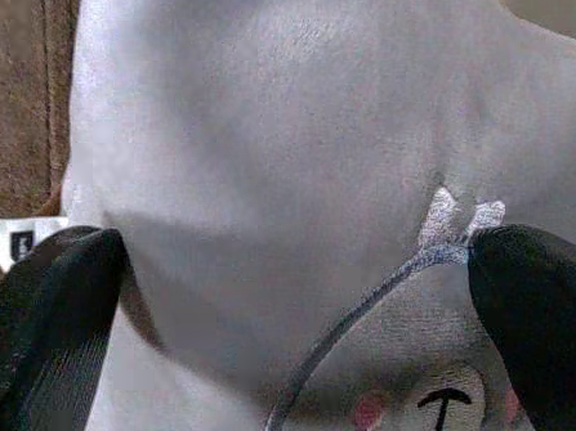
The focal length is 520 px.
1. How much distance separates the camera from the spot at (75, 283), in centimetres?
Roughly 7.7cm.
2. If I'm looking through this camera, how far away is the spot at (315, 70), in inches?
The depth is 3.5in.
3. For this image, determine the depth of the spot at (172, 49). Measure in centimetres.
8.5cm or so.
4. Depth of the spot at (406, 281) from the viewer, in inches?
4.0in from the camera.
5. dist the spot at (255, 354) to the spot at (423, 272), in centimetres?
About 3.5cm.
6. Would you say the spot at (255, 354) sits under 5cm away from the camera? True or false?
false
